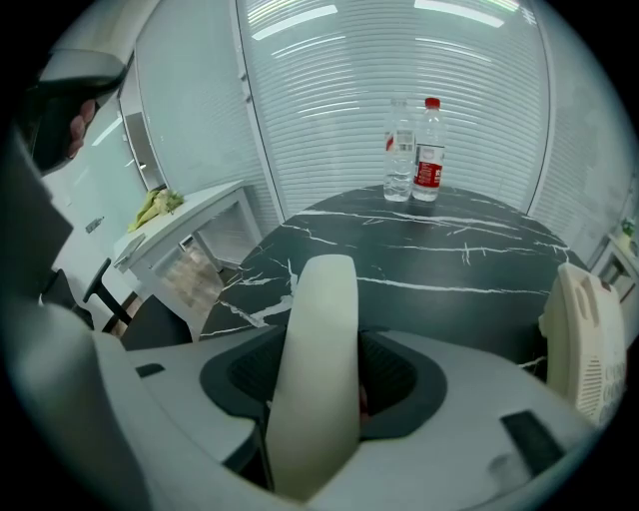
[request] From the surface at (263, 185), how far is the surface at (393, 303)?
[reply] ~0.714 metres
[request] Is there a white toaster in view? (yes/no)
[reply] No
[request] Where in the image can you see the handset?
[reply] (319, 369)
